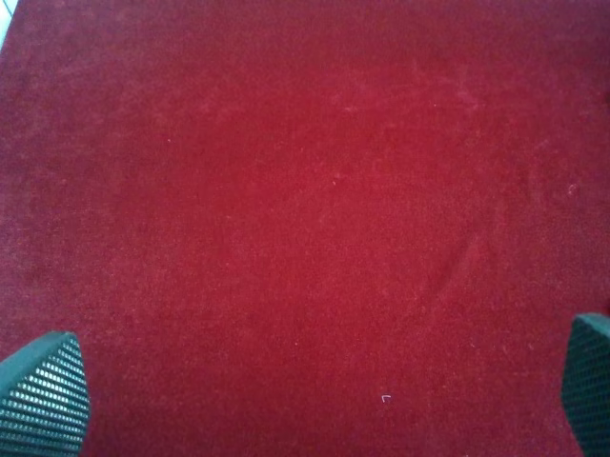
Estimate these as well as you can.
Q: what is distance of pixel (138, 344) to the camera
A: 382 millimeters
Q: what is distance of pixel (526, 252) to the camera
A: 413 millimeters
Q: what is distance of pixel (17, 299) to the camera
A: 402 millimeters
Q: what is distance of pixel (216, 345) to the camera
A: 381 millimeters
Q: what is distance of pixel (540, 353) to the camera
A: 372 millimeters
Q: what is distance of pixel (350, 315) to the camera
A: 390 millimeters
